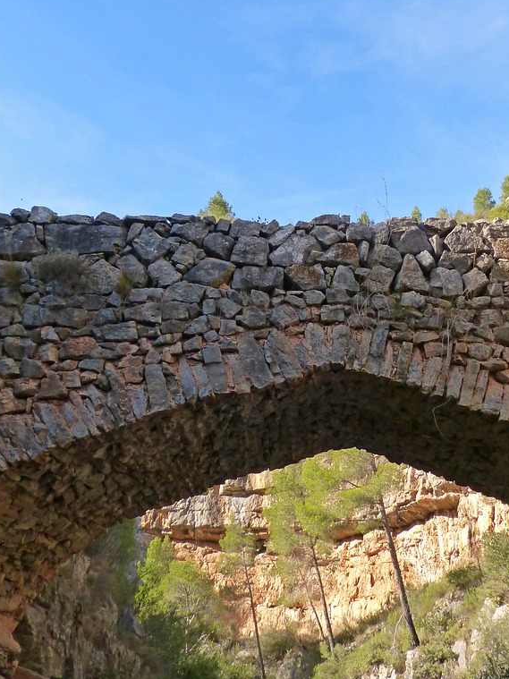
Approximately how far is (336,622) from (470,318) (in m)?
20.8

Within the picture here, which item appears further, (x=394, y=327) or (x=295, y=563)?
(x=295, y=563)

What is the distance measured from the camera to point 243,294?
6203 mm

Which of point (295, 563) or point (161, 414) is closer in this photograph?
point (161, 414)

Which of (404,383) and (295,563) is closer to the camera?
(404,383)

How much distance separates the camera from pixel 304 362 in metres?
6.03

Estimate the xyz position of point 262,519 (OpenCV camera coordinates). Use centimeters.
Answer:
(28, 575, 2800)

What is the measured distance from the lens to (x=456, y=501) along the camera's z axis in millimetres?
24119

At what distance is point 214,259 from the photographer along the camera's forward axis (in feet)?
20.7

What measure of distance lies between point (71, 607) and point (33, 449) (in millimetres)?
2896

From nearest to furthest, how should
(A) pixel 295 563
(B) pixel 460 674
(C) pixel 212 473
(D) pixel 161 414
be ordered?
(D) pixel 161 414
(C) pixel 212 473
(B) pixel 460 674
(A) pixel 295 563

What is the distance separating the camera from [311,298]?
6.19m

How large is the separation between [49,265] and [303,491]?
65.3 feet

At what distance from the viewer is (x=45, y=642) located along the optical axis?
7.44m

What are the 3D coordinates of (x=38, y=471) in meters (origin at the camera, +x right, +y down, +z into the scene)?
(-1.47, 0.89, 6.04)

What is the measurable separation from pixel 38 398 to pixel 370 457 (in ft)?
59.4

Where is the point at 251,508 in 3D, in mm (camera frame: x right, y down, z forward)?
(-67, 5479, 28389)

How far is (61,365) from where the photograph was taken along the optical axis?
6052mm

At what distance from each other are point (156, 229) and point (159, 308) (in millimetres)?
661

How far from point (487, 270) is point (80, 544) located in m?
3.82

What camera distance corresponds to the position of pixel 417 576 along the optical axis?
2418 centimetres

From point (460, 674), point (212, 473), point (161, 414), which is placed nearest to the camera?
point (161, 414)

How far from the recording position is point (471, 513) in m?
23.7
